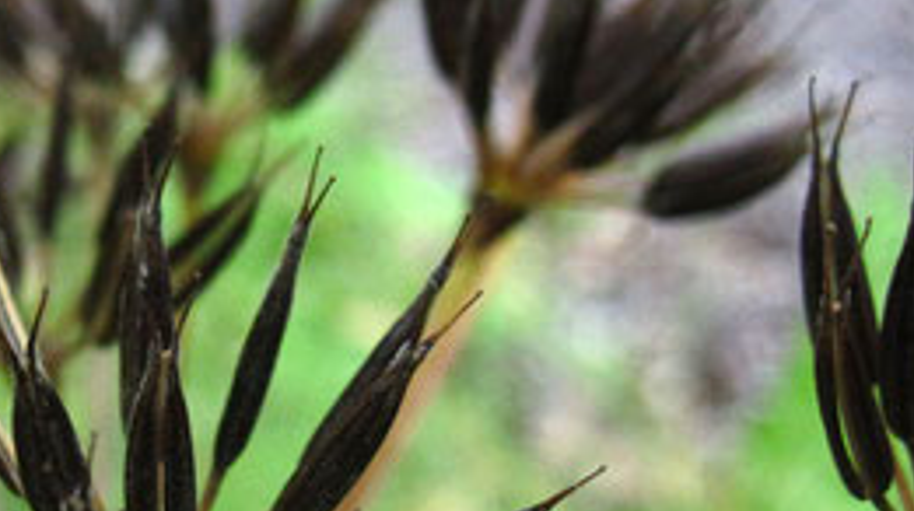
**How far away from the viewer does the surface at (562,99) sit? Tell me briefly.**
Looks like 21.8 cm.

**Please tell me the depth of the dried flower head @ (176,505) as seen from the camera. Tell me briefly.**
Maybe 16.8 cm.

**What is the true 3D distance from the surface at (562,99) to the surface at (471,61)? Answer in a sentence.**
I'd say 0.8 cm.

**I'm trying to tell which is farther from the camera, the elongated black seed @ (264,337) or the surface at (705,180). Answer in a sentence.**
It would be the surface at (705,180).

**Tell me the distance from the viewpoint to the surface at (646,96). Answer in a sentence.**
The depth is 21.6 cm.

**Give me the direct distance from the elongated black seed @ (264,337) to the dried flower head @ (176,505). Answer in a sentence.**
It comes to 1.3 cm.

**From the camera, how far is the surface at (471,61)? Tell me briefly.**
Approximately 21.8 cm.

